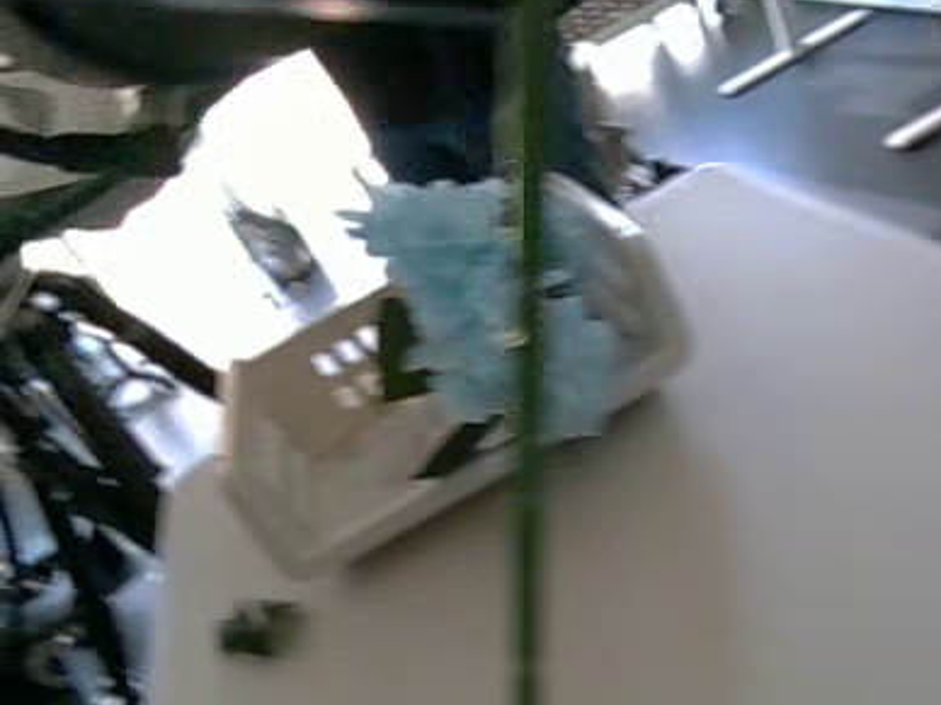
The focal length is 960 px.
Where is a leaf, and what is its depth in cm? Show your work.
Pixel: (398, 330)
Opposite edges: (397, 298), (406, 397)
Span in the image = √((406 - 397)² + (397 - 298)²) = 99 px
Physical span ≈ 7.9 cm
Depth = focal length × physical span / span in the image = 960 × 7.9 / 99 = 76.6 cm
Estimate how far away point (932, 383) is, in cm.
62.3
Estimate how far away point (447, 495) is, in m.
0.722
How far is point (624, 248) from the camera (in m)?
0.722
